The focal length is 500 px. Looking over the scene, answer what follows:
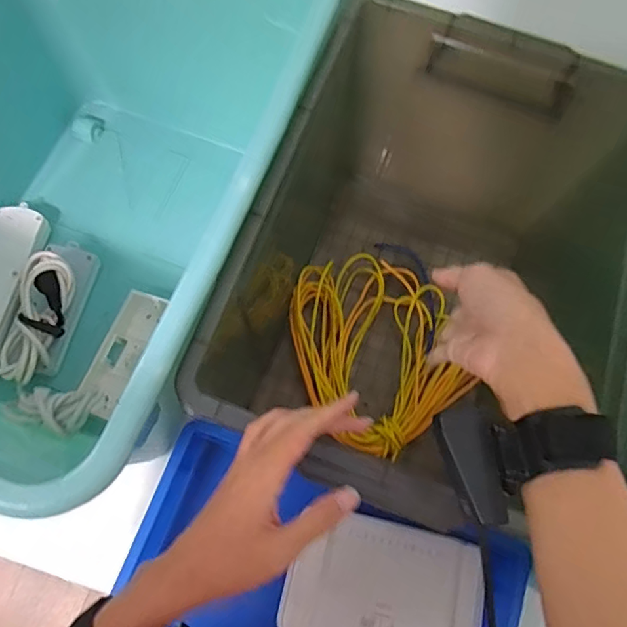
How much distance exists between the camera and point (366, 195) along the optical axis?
807mm

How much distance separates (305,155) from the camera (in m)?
0.763

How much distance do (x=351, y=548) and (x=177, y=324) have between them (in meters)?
0.386

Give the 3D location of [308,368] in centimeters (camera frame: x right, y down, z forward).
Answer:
(-0.6, 7.2, 65.2)

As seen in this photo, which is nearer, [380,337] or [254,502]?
[254,502]

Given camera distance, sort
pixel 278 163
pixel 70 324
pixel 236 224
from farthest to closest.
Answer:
pixel 70 324 → pixel 278 163 → pixel 236 224

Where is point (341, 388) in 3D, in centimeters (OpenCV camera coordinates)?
(3.8, 10.3, 68.4)

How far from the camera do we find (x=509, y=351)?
0.330 meters

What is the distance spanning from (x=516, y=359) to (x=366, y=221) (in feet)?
1.667

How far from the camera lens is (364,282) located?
2.439ft

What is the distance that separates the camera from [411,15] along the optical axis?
1.833ft

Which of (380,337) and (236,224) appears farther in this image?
(380,337)

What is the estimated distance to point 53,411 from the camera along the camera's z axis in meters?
0.599

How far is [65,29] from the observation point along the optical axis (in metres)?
0.714

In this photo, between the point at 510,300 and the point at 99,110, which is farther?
the point at 99,110

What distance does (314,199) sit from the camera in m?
0.799

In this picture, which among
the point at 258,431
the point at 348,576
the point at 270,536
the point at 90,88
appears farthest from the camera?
the point at 90,88

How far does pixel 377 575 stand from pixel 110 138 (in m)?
0.747

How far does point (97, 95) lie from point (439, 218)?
0.587 meters

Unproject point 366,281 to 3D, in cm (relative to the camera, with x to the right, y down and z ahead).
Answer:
(7.8, -4.8, 74.1)

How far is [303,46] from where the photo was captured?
0.471 meters

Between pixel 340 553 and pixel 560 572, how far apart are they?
0.384 m

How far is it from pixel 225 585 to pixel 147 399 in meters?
0.138
